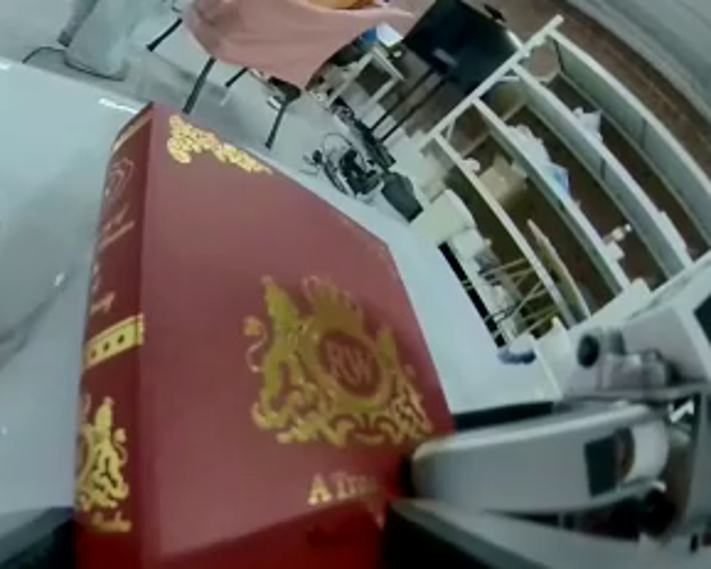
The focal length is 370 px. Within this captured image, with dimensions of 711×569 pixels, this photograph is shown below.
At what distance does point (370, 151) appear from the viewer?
3625mm

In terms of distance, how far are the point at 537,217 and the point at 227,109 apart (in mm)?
2519

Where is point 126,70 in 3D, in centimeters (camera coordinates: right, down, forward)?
(-82.1, -87.4, 116.4)

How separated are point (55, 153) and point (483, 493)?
0.833 feet

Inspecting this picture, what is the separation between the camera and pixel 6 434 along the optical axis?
2.99 inches

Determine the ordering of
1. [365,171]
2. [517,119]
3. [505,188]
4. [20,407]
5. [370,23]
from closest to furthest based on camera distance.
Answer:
[20,407] → [370,23] → [365,171] → [505,188] → [517,119]

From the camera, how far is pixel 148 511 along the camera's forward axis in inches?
2.37

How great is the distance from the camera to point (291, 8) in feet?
3.859

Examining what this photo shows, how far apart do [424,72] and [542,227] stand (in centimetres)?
190.2

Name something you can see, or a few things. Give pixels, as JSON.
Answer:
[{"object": "red box", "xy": [266, 412]}]

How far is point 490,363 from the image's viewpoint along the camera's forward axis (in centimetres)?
60.7

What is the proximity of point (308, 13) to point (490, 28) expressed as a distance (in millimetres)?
2715

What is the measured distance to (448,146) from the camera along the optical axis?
303.6 cm

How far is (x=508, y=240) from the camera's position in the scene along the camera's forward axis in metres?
2.987

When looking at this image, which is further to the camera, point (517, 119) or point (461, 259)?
point (517, 119)

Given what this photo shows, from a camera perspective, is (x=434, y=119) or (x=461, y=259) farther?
(x=434, y=119)

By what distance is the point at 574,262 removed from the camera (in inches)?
114.94

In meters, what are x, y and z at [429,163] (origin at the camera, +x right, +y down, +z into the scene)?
(0.670, -1.050, 3.351)
